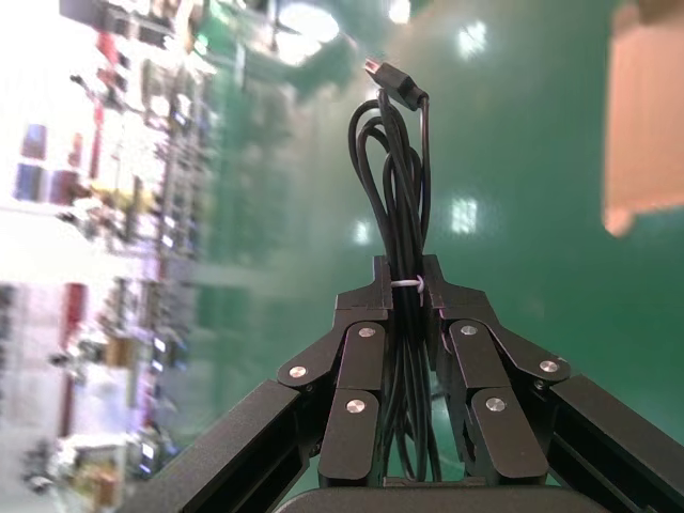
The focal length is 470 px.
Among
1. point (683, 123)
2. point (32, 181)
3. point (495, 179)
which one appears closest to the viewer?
point (683, 123)

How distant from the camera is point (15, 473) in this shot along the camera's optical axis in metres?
4.380

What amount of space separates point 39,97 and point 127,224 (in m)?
1.333

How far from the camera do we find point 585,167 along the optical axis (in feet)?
2.065

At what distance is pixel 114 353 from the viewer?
4462 mm

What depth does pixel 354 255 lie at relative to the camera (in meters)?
1.218

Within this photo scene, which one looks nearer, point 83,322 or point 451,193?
point 451,193

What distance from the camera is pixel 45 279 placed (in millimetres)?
4375

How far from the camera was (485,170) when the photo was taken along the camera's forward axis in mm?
808

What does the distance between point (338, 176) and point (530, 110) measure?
0.693 meters

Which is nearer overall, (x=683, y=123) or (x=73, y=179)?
(x=683, y=123)

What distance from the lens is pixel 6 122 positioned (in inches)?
169.74

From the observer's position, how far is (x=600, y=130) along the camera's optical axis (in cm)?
61.2

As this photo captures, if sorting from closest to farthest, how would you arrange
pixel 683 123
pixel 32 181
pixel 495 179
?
pixel 683 123 → pixel 495 179 → pixel 32 181

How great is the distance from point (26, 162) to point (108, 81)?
3.370 ft

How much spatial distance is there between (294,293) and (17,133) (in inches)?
159.62

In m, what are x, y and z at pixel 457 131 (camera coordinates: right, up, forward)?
(0.226, 0.241, 0.888)

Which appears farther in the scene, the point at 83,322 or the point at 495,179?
the point at 83,322

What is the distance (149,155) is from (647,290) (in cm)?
464.4

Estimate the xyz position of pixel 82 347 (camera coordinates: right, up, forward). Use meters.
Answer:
(-2.382, -0.847, 4.442)

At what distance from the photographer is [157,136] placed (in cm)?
452.0

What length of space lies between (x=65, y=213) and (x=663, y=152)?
4848 millimetres

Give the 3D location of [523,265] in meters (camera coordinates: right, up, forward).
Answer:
(0.285, -0.014, 0.710)
